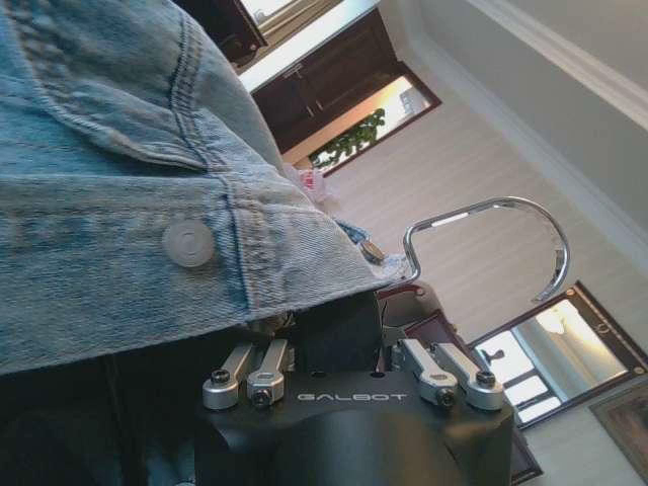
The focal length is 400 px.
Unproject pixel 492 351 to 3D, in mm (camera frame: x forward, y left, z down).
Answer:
(3006, -1320, 818)

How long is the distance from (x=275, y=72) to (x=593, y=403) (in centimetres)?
405.6

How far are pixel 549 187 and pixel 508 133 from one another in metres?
0.680

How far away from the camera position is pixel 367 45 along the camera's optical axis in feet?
14.219

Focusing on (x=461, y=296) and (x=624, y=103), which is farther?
(x=461, y=296)

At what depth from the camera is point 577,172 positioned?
10.632 feet

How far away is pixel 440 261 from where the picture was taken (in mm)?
3500

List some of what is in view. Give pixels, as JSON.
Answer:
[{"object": "collar", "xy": [300, 247]}, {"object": "hook", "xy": [562, 247]}]

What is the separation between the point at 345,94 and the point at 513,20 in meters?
2.067

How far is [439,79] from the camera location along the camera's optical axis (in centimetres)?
431.9

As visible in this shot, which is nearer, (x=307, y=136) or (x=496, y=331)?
(x=496, y=331)

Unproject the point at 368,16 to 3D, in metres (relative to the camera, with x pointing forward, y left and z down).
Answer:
(4.113, -0.506, -2.389)

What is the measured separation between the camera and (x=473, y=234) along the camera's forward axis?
3.479 meters

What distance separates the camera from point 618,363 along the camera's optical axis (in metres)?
2.667

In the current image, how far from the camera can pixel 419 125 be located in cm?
420.3

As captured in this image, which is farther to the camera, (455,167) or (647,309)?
(455,167)

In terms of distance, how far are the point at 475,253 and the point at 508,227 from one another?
0.358m

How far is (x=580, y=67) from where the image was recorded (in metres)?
2.614
